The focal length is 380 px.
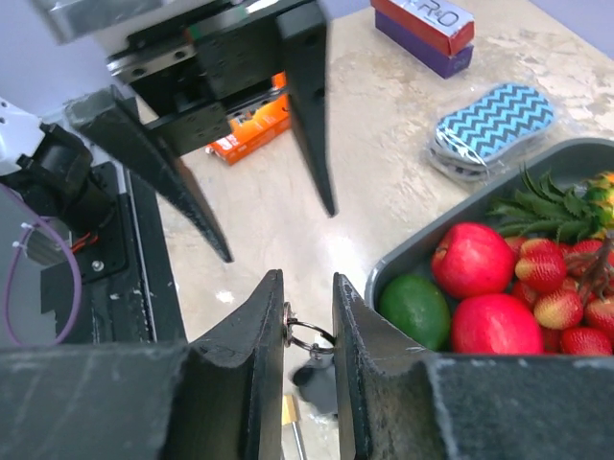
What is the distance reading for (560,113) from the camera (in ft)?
1.700

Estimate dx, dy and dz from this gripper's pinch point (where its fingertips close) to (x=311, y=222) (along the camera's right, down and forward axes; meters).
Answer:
(-0.003, -0.035, 0.337)

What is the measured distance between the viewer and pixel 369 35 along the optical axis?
0.662 metres

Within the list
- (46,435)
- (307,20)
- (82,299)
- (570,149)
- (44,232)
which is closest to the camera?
(46,435)

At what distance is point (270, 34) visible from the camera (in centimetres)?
16.8

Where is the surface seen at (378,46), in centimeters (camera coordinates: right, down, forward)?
(11.0, -32.5, 64.3)

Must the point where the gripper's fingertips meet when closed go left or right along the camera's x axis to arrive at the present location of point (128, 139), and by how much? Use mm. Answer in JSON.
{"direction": "left", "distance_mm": 85}

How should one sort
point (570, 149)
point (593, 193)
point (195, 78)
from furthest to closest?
point (570, 149), point (593, 193), point (195, 78)

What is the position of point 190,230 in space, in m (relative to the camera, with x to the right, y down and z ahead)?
(-0.167, -0.007, 0.506)

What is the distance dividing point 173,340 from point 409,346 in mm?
413

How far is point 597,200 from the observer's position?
359mm

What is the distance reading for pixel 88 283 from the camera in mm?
477

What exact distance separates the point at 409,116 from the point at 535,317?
13.27 inches

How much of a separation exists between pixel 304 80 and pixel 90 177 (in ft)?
1.392

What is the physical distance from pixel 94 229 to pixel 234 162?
210mm

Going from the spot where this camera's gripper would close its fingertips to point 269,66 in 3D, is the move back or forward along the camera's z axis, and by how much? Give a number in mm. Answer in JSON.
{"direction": "forward", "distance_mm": 37}

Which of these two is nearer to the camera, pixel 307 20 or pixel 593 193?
pixel 307 20

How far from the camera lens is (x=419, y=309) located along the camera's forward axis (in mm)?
346

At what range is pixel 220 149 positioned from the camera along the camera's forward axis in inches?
21.27

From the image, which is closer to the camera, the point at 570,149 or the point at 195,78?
the point at 195,78

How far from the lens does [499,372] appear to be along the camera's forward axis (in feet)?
0.106

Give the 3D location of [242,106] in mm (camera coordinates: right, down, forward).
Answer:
(-41, -73, 213)

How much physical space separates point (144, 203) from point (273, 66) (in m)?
0.422

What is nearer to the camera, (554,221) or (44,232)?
(554,221)

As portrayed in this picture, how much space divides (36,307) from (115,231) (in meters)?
0.132

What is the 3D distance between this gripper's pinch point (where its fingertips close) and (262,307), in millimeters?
47

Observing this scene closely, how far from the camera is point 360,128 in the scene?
555mm
